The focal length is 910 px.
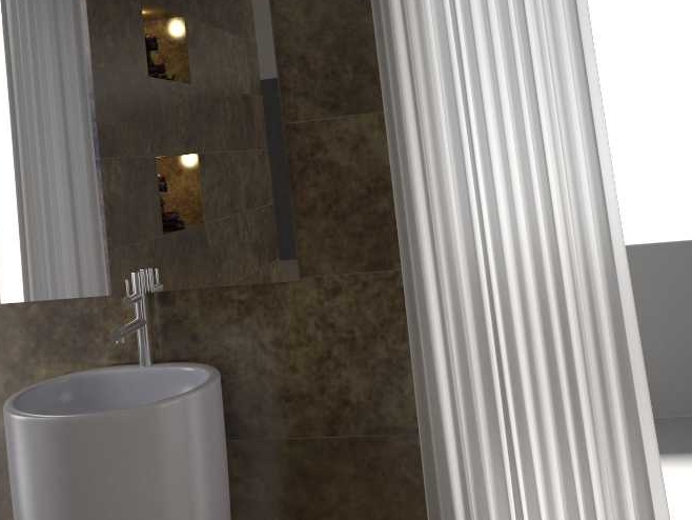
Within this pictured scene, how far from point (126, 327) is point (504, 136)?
939 mm

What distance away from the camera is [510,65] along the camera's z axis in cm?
197

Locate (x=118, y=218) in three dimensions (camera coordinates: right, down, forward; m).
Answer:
(-0.55, -0.10, 2.20)

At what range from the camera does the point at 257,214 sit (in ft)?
7.03

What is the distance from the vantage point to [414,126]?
2.03m

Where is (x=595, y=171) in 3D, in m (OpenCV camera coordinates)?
(0.53, -0.19, 1.97)

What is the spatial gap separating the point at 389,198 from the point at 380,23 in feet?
1.30

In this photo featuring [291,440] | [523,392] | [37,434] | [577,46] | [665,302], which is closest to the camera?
[37,434]

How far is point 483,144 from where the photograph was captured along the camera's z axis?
6.58 ft

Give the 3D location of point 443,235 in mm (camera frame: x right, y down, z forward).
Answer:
(211, -57, 2039)

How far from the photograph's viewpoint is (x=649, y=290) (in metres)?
4.54

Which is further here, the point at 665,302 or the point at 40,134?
the point at 665,302

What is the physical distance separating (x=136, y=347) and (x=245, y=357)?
0.27 meters

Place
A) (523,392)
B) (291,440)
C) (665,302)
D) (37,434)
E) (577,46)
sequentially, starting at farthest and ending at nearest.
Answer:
(665,302) → (291,440) → (523,392) → (577,46) → (37,434)

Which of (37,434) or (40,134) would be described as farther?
(40,134)

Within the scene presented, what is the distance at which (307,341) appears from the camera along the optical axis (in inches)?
85.4

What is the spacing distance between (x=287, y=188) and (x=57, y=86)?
64 cm

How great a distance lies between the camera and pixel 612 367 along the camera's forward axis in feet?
6.75

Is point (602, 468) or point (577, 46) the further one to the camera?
point (602, 468)

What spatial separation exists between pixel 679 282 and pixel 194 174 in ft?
10.0

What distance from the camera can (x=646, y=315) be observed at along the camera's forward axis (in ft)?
15.0

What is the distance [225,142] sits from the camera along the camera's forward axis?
6.99 feet

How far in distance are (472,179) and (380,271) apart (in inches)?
11.6
